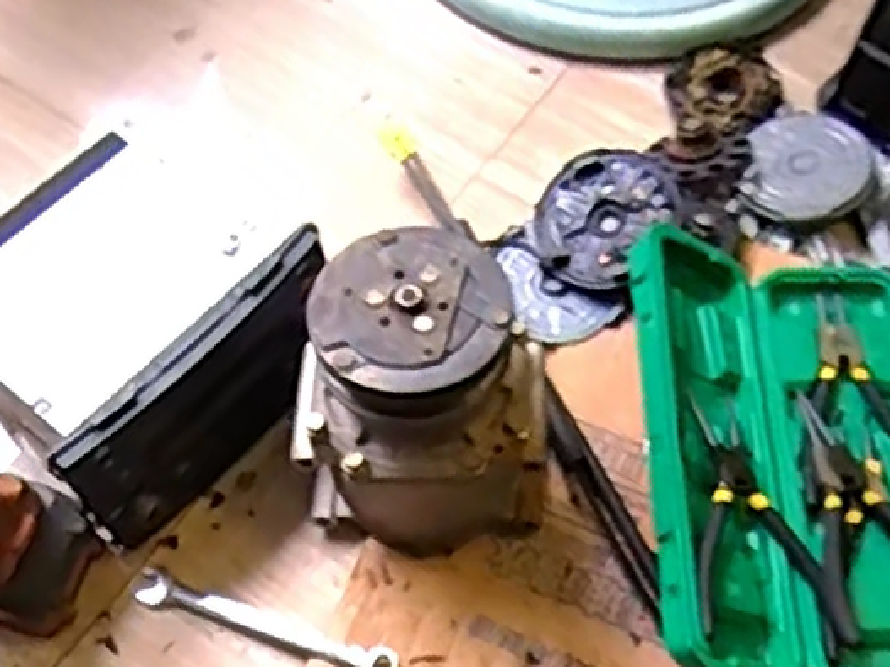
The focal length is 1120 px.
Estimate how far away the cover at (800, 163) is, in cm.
81.4
